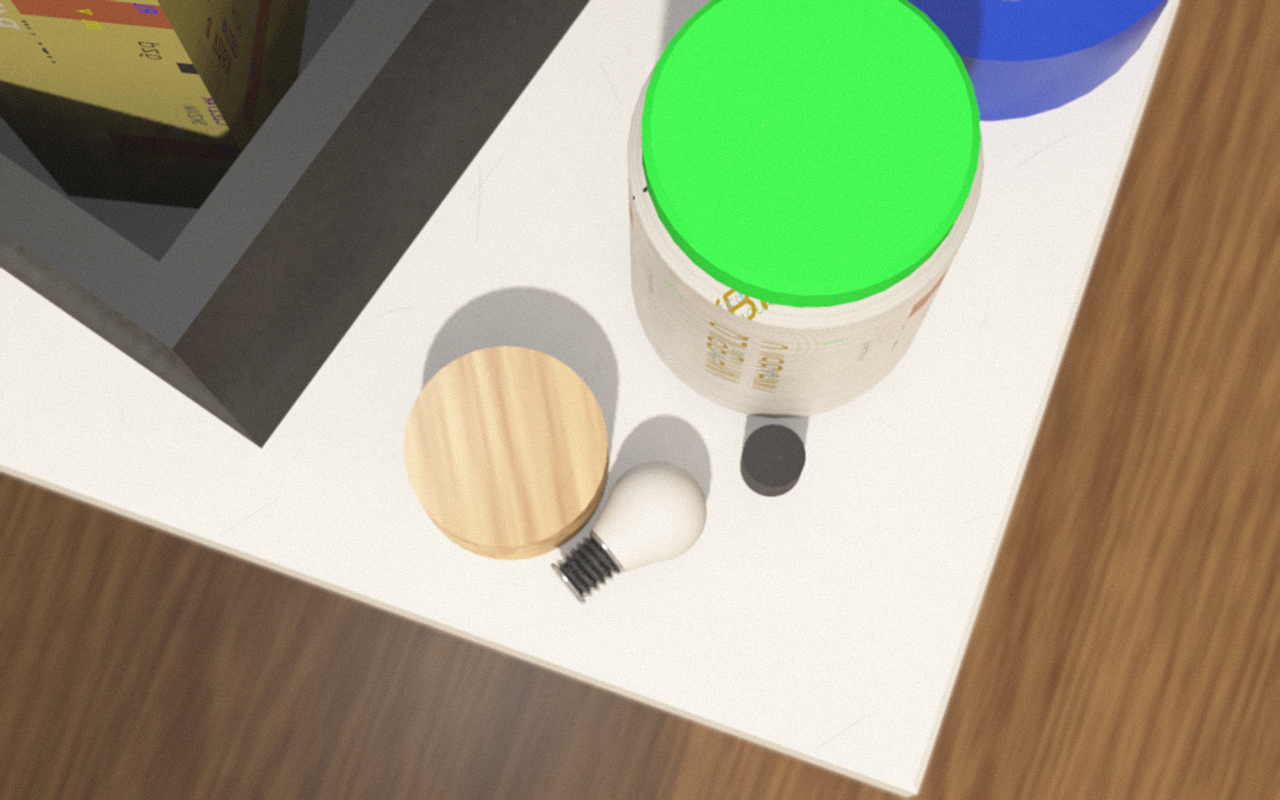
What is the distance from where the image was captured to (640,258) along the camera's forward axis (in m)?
0.557

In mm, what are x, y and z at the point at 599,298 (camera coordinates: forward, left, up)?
(631, 11, 27)

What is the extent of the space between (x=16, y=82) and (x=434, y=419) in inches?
5.22

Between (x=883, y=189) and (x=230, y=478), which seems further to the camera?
(x=230, y=478)

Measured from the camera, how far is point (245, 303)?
20.98 inches

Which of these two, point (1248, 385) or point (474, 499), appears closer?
point (474, 499)

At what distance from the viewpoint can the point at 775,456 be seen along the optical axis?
1.988ft

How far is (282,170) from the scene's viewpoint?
0.514m

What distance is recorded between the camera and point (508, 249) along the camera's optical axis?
0.634m

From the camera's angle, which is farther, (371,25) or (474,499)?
(474,499)

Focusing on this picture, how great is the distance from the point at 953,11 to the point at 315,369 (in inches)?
7.44

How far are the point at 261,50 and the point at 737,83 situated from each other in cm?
14.0

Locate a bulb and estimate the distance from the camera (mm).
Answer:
(637, 527), 595 mm

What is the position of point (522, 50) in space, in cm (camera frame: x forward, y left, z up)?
(61.5, 3.1, 9.1)

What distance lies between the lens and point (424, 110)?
56.8 cm

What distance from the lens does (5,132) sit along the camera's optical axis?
638 mm

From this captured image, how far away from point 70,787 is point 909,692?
98.7 centimetres

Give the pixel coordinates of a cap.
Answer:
(772, 460)

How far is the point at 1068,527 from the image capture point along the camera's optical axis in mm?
1516
